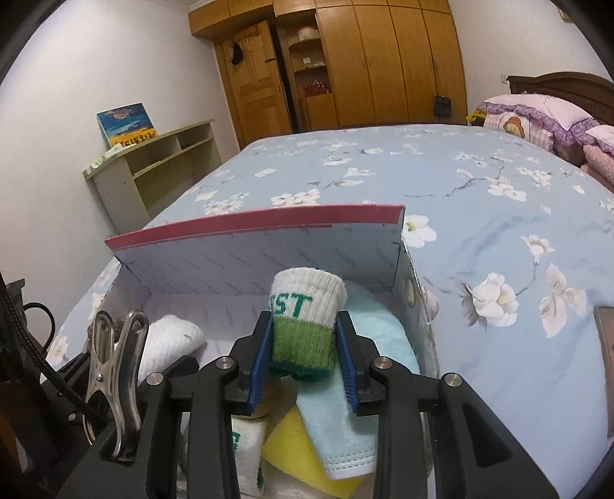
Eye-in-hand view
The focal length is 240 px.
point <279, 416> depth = 12.7 cm
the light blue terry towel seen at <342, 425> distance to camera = 7.4 cm
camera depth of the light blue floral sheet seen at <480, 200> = 30.9 cm
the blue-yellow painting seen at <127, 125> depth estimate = 112.9 cm
